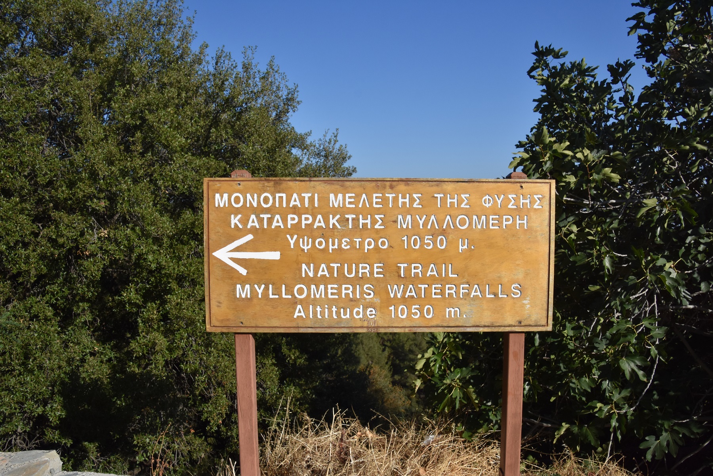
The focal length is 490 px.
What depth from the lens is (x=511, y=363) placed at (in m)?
2.75

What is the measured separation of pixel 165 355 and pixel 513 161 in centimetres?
652

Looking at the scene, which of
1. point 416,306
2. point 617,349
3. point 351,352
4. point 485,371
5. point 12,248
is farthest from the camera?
point 351,352

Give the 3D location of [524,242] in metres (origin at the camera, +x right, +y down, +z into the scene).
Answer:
(0.91, 0.02, 2.67)

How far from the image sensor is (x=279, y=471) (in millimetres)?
3076

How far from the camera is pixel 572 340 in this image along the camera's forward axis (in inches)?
141

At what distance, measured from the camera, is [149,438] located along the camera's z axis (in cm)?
776

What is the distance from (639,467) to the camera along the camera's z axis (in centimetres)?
405

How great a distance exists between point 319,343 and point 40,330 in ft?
20.2

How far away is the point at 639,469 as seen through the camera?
384 centimetres

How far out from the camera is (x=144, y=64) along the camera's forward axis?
996cm

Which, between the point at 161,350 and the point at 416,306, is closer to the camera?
the point at 416,306

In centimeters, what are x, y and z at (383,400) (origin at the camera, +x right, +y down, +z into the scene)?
(80, 477, 1439)

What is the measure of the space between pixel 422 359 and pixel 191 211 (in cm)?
659

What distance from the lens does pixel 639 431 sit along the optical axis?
332cm

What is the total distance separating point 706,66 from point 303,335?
10210mm

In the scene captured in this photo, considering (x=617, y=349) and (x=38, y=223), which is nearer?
(x=617, y=349)

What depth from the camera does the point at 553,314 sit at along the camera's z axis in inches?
152

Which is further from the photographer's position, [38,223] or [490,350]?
[38,223]

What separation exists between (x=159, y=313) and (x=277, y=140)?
17.7 feet

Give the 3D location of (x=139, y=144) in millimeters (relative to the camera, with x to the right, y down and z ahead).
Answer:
(-3801, -1642, 8602)

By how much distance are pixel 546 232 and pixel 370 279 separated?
993 millimetres

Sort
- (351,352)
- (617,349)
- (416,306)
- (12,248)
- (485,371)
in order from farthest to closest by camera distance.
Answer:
(351,352) → (12,248) → (485,371) → (617,349) → (416,306)
